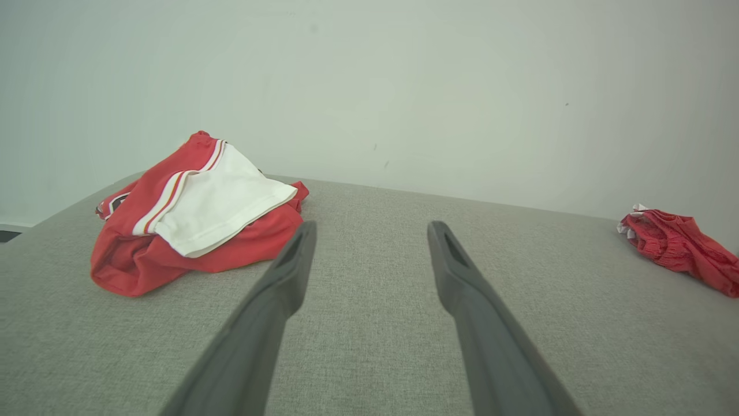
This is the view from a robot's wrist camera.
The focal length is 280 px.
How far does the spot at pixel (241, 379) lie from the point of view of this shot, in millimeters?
56mm
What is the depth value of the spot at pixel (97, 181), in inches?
24.2in
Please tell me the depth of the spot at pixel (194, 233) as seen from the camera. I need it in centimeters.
25.1cm
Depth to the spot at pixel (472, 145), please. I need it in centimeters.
63.5cm
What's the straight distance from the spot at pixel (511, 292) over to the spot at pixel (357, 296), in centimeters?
17.2cm
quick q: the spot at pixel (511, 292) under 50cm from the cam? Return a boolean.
true
